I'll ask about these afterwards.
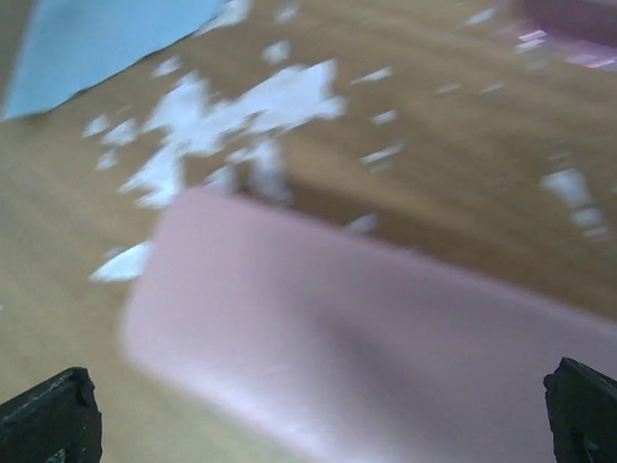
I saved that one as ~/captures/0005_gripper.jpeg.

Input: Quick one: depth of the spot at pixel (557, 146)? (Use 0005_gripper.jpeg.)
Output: 6.1 inches
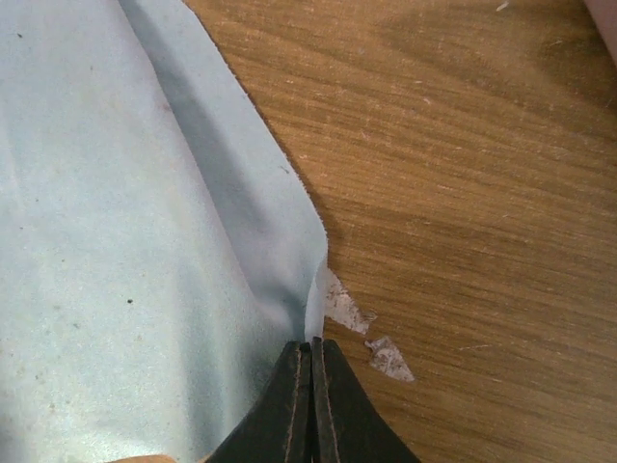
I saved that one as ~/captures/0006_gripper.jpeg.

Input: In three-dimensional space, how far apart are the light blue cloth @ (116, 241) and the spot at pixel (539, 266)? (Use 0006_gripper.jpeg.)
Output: 4.3 inches
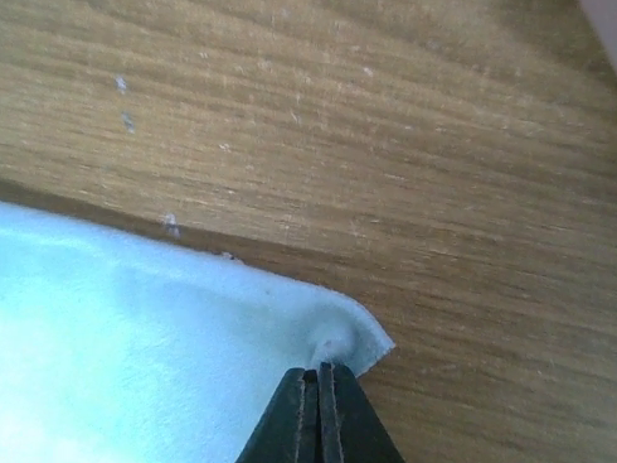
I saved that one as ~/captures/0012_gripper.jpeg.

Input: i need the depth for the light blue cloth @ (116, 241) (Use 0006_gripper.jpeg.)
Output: 4.0 inches
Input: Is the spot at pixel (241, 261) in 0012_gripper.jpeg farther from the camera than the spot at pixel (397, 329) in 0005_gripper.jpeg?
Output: no
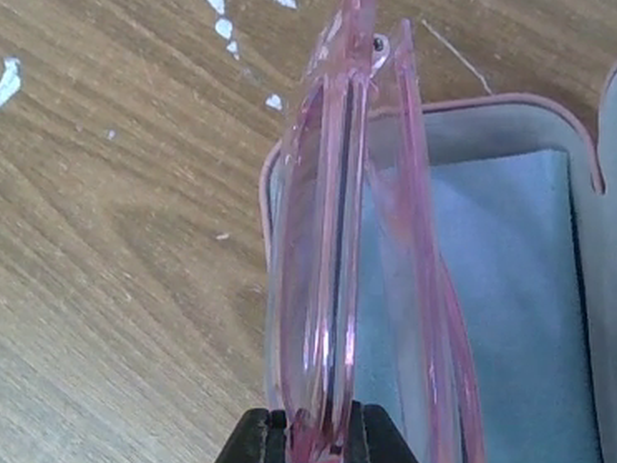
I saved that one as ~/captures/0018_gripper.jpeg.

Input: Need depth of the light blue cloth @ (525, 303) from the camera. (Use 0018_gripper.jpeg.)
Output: 5.1 inches
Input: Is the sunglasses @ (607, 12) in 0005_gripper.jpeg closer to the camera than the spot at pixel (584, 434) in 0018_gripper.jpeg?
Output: no
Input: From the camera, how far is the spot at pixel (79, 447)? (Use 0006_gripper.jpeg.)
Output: 4.3 inches
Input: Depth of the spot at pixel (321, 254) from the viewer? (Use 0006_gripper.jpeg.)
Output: 3.8 inches
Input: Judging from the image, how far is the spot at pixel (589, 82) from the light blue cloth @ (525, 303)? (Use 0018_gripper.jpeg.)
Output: 2.1 inches
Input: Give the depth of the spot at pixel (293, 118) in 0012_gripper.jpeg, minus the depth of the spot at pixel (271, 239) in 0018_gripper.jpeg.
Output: -1.8 inches
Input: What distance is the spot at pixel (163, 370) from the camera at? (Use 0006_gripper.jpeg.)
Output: 4.1 inches
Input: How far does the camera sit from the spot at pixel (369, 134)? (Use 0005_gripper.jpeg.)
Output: 7.1 inches
